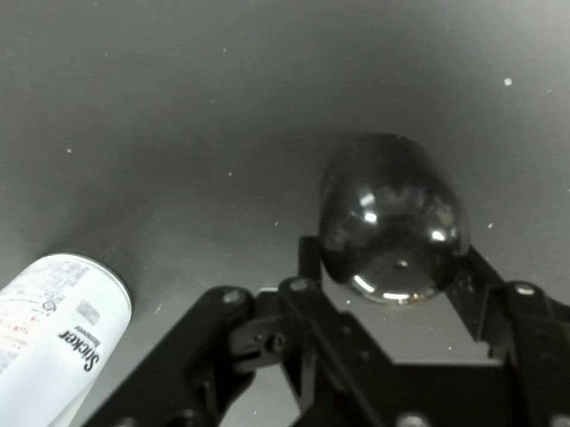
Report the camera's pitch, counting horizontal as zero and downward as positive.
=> 63°
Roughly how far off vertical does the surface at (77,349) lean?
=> 0°
